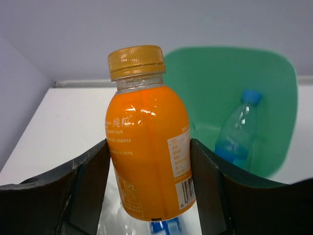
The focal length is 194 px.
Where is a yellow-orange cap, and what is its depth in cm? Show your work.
Position in the image: (137, 62)
Opposite edges: (108, 65), (163, 57)
Size in pixels = √((163 - 108)² + (65 - 57)²) = 56 px
Actual size ≈ 3.6 cm
Depth = focal length · actual size / size in pixels = 194 · 3.6 / 56 = 12.5 cm
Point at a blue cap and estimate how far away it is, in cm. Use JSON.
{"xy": [251, 97], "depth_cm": 32.9}
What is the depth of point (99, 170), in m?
0.12
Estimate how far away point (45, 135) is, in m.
0.69
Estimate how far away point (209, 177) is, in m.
0.09
